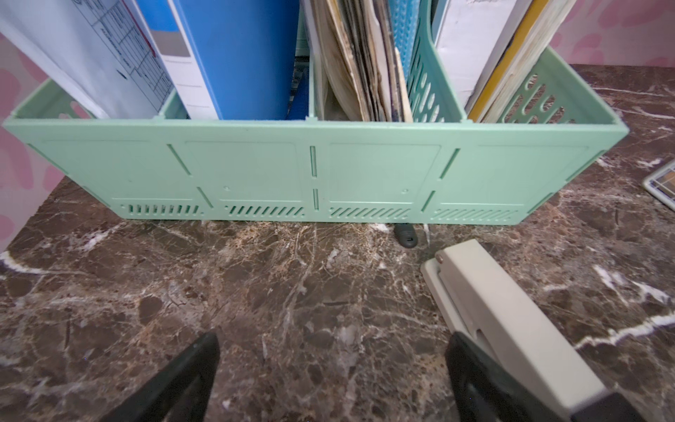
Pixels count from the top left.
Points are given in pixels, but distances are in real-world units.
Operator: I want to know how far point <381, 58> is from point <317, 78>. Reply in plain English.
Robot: In the real scene, point <381, 58> and point <317, 78> are separated by 52 mm, point to point.
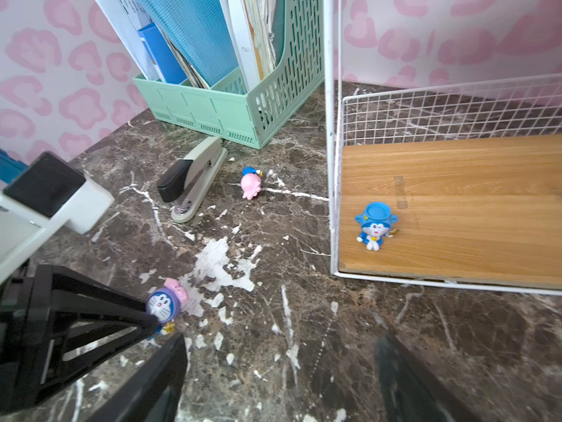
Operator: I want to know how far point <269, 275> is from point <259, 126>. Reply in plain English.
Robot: In the real scene, point <269, 275> and point <259, 126> are separated by 236 mm, point to point.
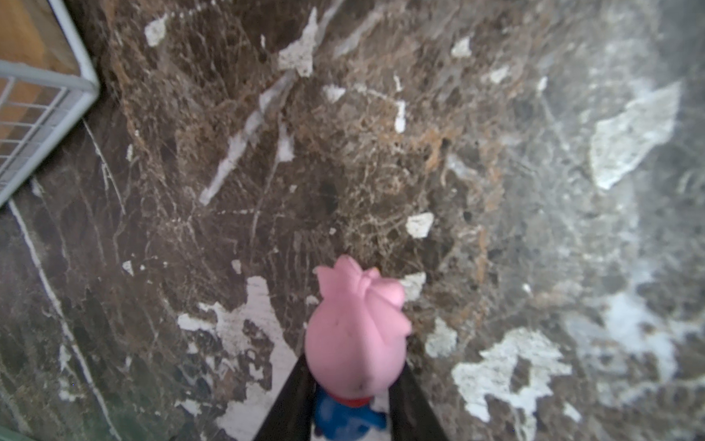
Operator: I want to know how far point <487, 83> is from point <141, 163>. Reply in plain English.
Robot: In the real scene, point <487, 83> and point <141, 163> are separated by 128 mm, point to point.
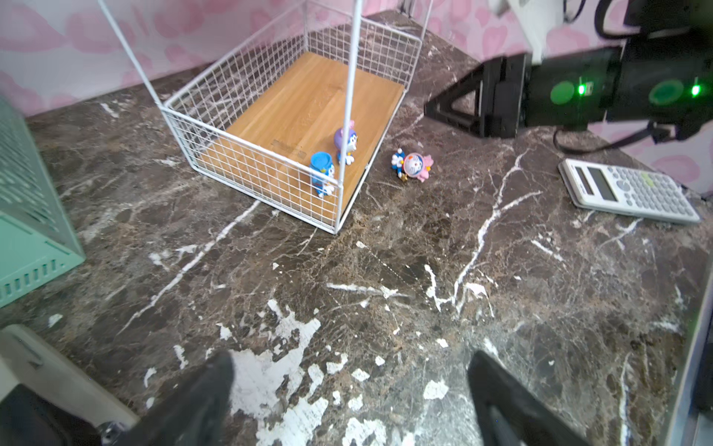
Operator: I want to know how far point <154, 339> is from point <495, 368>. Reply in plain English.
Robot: In the real scene, point <154, 339> and point <495, 368> are separated by 262 mm, point to point.
